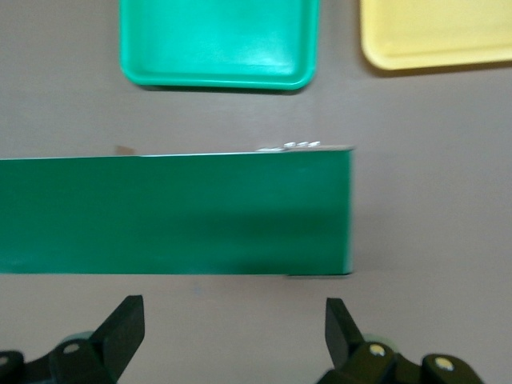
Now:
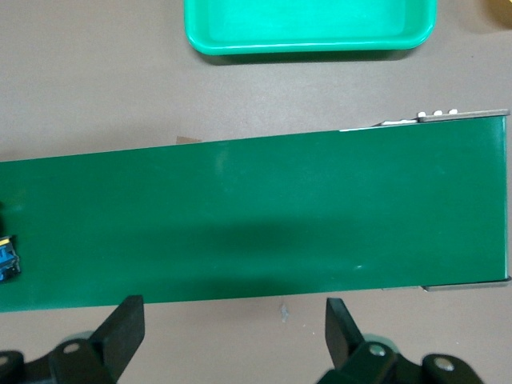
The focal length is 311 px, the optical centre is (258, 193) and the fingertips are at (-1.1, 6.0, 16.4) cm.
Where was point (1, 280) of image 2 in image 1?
out of view
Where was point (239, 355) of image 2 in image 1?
[164, 320]
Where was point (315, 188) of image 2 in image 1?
[207, 196]
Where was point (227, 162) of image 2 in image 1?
[150, 172]
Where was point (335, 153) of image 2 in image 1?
[220, 170]
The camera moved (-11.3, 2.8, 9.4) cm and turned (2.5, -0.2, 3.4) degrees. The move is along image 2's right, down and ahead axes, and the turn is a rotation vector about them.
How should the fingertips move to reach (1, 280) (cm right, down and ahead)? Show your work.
In image 1: out of view, so can't triangulate
Depth by eye ≈ 29.3 cm
Right of the camera ≈ -24.5 cm
Down from the camera ≈ 8.3 cm
Offset = (right, down, depth) − fingertips = (-24.5, 8.3, 29.3) − (-1.1, 6.0, 16.4) = (-23.4, 2.3, 12.9) cm
Between the fingers? no
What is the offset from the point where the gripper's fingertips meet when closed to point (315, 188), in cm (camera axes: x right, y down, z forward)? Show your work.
In image 1: (207, 196)
Lens distortion: small
With the camera's turn undone = (207, 196) rotated by (-2.5, 0.2, -3.4) degrees = (209, 213)
Disparity in x = 209 − 315 = -106 px
Pixels from centre = 209 − 258 = -49 px
Depth = (focal length × move right − pixels from centre × move ahead) / disparity = (311 × (-11.3) − (-49) × 9.4) / (-106) = (-3514.3 − (-460.6)) / (-106) = -3053.7 / (-106) = 28.8 cm
Right of the camera = (x − centre x) × depth / focal length = (315 − 258) × 28.8 / 311 = 5.3 cm
Down from the camera = (y − centre y) × depth / focal length = (188 − 193) × 28.8 / 311 = -0.5 cm
Offset = (right, down, depth) − fingertips = (5.3, -0.5, 28.8) − (-1.1, 6.0, 16.4) = (6.4, -6.5, 12.4) cm
Between the fingers? no
